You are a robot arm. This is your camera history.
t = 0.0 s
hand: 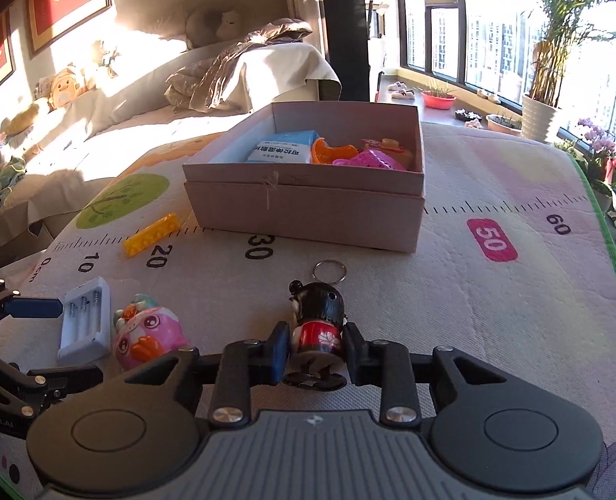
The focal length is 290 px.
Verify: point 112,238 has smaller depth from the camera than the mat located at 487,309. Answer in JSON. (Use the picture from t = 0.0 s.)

{"answer": false}

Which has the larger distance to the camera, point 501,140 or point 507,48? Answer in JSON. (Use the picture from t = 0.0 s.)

{"answer": "point 507,48"}

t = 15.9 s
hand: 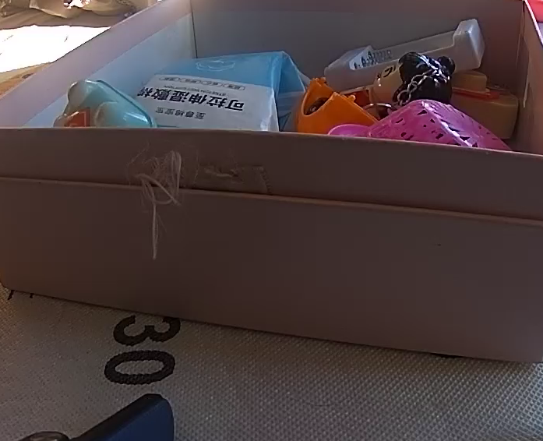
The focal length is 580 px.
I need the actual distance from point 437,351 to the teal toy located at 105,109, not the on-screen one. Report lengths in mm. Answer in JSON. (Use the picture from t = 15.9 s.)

{"answer_mm": 128}

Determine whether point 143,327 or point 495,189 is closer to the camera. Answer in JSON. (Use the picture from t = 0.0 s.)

{"answer": "point 143,327"}

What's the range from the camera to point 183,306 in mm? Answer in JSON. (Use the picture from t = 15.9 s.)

{"answer_mm": 185}

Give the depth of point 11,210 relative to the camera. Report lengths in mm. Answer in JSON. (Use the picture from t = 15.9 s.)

{"answer_mm": 186}

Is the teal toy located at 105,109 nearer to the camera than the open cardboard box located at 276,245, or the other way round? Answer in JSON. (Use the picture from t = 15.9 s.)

{"answer": "open cardboard box"}

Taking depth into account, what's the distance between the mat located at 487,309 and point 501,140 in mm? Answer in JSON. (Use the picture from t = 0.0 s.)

{"answer_mm": 325}

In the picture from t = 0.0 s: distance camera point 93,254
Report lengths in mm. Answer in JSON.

{"answer_mm": 266}

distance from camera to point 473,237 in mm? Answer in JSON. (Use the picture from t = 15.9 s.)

{"answer_mm": 139}

